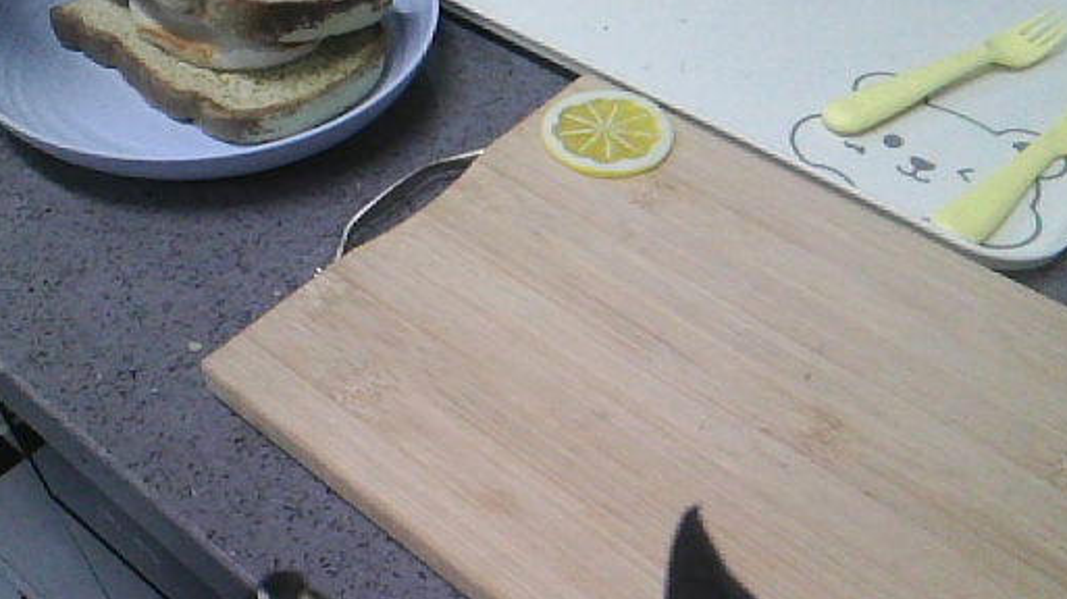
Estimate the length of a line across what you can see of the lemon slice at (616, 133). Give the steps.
Physical size ≈ 5.8 cm
Opposite edges: (541, 133), (672, 133)
Size in pixels = 672 - 541 = 131 px
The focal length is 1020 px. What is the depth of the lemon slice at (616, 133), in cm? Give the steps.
Distance from the camera = focal length · physical size / size in pixels = 1020 · 5.8 / 131 = 45.2 cm
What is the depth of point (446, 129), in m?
0.486
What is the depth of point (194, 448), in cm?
36.7
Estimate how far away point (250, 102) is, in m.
0.457
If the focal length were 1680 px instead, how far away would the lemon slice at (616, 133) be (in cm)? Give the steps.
Distance from the camera = focal length · physical size / size in pixels = 1680 · 5.8 / 131 = 74.4 cm
